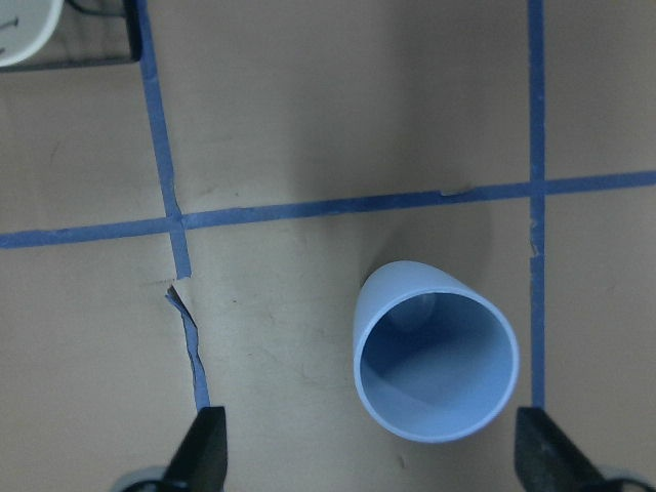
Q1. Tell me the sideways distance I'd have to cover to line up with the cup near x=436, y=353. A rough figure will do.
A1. right 5 centimeters

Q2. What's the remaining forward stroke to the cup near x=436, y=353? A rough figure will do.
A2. roughly 14 centimeters

